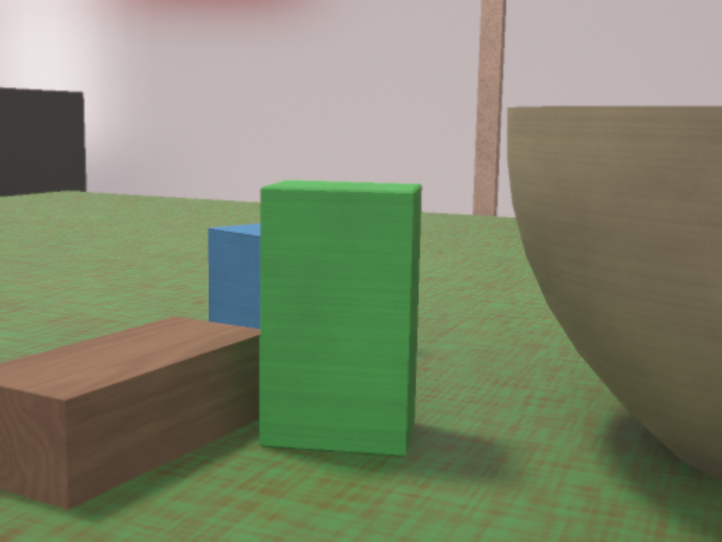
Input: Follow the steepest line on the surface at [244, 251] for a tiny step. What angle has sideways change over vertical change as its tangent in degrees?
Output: 0
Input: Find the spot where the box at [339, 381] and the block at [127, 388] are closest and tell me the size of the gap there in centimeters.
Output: 0.5
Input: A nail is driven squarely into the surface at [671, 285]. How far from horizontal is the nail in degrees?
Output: 17
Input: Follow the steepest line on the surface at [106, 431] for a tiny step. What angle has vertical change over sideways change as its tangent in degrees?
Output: 90
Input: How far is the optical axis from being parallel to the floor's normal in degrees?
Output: 81
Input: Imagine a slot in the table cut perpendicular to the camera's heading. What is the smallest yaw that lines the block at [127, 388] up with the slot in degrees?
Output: 61
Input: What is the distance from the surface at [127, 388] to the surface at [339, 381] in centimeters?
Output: 7.1
